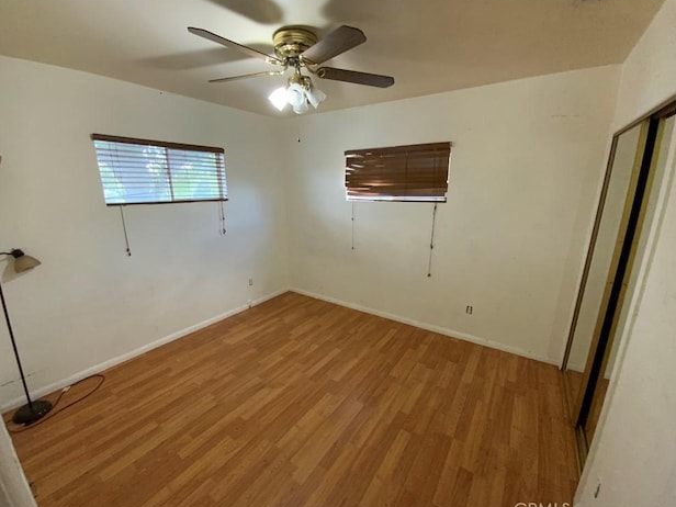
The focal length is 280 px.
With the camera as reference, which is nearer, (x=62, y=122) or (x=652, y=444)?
(x=652, y=444)

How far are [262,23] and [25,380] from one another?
9.97 ft

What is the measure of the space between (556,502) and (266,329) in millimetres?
2672

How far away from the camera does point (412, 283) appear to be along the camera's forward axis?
128 inches

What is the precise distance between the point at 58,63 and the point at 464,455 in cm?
379

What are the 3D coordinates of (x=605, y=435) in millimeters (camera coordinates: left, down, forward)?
(-1166, 795, 1251)

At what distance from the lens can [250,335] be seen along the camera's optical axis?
10.2ft

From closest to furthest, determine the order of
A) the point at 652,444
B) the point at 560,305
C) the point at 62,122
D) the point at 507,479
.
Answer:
the point at 652,444, the point at 507,479, the point at 62,122, the point at 560,305

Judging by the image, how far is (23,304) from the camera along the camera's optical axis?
2069 mm

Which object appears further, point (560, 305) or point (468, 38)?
point (560, 305)

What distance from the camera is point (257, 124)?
3519 millimetres

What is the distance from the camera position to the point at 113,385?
7.61 ft

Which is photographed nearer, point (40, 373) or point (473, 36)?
point (473, 36)

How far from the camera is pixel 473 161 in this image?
267 cm

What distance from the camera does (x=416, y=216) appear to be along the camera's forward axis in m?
3.07

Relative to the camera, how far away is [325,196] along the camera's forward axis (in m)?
3.71

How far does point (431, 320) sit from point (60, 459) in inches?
125

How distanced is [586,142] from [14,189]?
13.8ft

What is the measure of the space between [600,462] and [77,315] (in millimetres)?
3528

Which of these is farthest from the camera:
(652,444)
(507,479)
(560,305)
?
(560,305)

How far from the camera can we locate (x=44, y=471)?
1615 mm

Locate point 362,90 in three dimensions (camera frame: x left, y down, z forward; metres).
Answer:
(-0.22, -1.50, 2.63)

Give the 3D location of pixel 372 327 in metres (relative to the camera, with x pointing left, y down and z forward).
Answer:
(-0.40, 0.86, 3.28)
